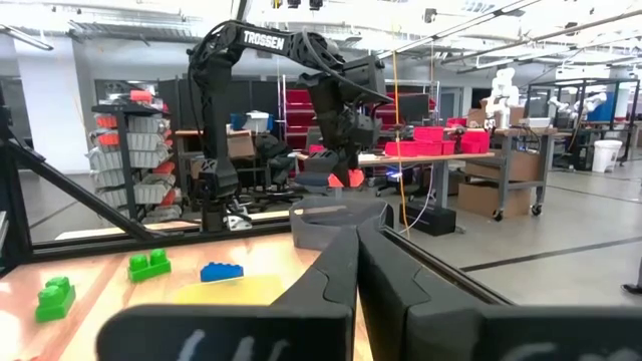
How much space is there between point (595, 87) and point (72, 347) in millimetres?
6786

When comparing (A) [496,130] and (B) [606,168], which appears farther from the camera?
(B) [606,168]

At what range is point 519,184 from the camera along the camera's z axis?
3.326 meters

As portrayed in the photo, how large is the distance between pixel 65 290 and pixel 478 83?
596.6 centimetres

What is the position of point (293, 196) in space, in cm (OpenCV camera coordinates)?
(-31.7, 14.8, 356.2)

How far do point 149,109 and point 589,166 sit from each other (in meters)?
6.363

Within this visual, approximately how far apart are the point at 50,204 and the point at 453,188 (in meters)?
4.717

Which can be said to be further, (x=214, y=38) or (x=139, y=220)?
(x=139, y=220)

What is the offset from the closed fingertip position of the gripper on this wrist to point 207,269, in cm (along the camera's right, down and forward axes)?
(-20.2, 12.5, 42.8)

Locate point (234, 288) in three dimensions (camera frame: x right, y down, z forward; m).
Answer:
(-0.111, 0.133, 0.408)

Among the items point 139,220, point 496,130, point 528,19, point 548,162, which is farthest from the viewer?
point 528,19

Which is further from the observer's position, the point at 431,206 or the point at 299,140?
the point at 299,140

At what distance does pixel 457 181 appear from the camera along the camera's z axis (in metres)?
3.946

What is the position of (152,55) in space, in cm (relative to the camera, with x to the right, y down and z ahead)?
(-250.8, -187.8, 476.5)

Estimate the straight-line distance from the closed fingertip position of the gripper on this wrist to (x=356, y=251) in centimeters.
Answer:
2.5

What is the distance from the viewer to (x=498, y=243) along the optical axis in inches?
109.81

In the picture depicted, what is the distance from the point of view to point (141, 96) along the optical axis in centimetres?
264.0

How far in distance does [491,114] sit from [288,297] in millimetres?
3634

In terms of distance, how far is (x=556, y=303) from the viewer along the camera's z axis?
1.900m

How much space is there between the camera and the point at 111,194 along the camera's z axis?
2.386 m

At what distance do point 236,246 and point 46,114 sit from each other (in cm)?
545.8

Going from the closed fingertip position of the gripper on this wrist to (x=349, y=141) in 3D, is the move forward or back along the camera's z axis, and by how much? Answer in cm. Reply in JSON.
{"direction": "forward", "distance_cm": 46.8}

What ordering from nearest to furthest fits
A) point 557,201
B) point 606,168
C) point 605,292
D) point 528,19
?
1. point 605,292
2. point 557,201
3. point 528,19
4. point 606,168

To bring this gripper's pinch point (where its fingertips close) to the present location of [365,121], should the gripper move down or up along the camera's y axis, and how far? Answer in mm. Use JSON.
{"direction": "up", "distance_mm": 123}

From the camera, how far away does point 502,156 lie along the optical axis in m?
3.234

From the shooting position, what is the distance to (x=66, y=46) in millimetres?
4496

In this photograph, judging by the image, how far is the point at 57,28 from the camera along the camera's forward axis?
424.4cm
